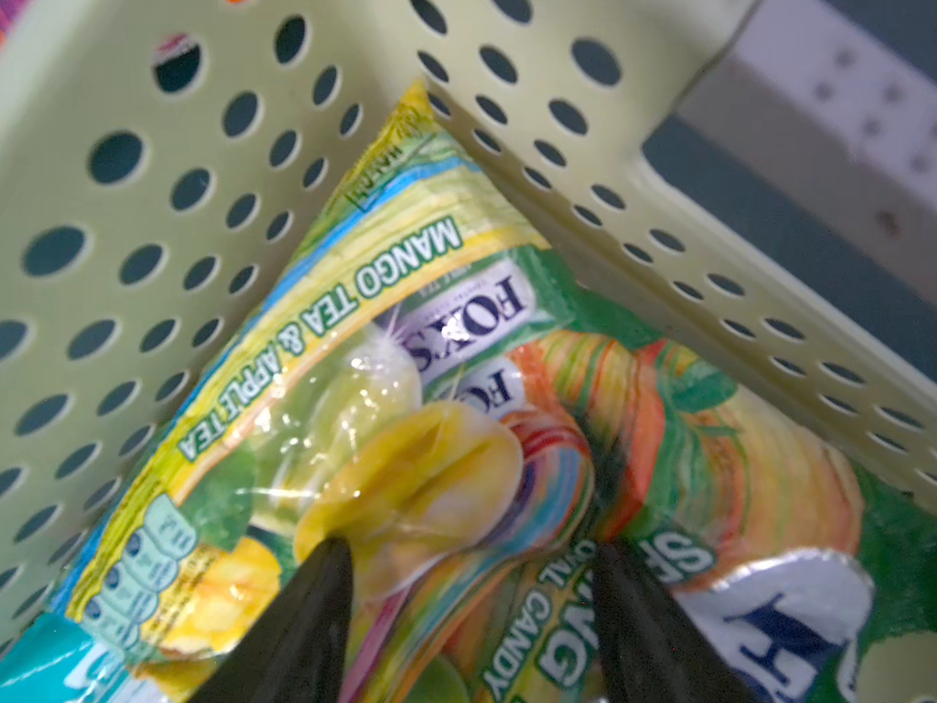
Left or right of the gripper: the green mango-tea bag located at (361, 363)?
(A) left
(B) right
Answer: (A) left
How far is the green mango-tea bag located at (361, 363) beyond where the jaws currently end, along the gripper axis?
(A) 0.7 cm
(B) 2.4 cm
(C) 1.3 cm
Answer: (B) 2.4 cm
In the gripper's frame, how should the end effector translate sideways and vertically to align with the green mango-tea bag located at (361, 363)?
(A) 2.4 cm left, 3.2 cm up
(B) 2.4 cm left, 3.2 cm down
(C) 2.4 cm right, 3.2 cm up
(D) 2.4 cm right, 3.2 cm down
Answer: (A) 2.4 cm left, 3.2 cm up
